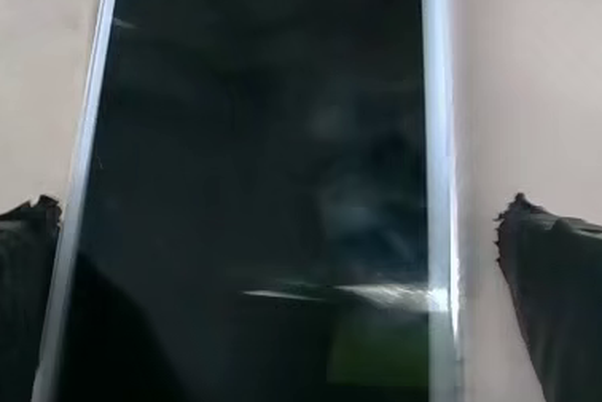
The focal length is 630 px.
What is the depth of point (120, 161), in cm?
9.7
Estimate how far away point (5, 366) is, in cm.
7.6
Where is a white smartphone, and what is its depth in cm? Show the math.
Pixel: (263, 214)
Endpoints: (72, 181), (456, 181)
Size in pixels = 456 − 72 = 384 px
Physical size ≈ 5.6 cm
Distance from the camera = focal length × physical size / size in pixels = 630 × 5.6 / 384 = 9.2 cm
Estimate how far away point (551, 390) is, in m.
0.084
